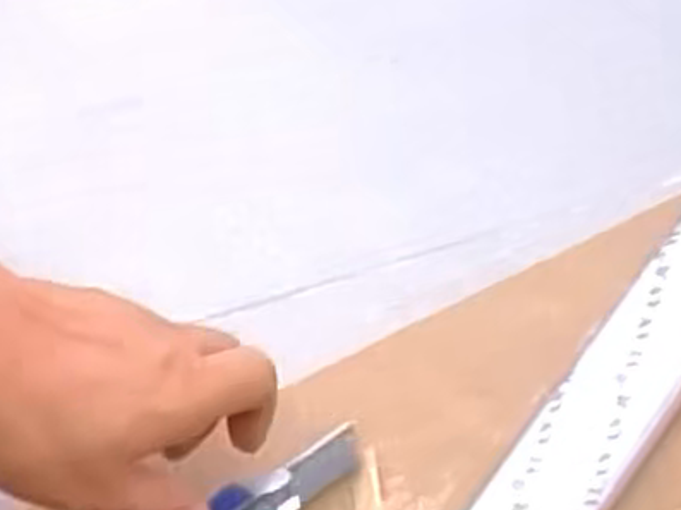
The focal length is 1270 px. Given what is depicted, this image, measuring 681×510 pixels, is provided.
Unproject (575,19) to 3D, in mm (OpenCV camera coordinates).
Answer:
(131, -131, 698)

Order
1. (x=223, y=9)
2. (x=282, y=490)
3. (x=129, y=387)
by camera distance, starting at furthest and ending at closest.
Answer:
(x=223, y=9)
(x=282, y=490)
(x=129, y=387)

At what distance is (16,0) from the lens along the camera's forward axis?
72.1 cm

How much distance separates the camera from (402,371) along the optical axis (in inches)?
23.67

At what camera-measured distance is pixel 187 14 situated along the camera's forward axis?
0.715 meters

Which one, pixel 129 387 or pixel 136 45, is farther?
pixel 136 45

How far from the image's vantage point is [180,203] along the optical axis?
2.165 ft

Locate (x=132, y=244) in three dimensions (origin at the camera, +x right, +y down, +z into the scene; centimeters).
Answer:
(-10.5, -0.5, 64.5)

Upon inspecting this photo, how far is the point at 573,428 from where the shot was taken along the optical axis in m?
0.574

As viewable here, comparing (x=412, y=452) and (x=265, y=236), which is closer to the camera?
(x=412, y=452)

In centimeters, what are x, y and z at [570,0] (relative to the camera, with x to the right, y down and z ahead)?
(12.9, -14.2, 70.3)

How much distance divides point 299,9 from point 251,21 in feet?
0.092

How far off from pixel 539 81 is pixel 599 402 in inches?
7.59

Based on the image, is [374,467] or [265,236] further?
[265,236]

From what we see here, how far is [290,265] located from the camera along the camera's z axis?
63.8 centimetres

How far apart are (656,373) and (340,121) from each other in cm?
21.8

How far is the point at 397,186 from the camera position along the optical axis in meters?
0.661

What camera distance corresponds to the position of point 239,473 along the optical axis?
0.579 meters

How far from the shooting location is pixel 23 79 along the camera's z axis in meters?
0.695

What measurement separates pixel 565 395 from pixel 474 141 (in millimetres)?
154

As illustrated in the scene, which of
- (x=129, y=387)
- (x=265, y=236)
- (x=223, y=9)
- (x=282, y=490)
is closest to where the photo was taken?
(x=129, y=387)

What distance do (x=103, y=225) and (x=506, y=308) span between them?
0.209 metres
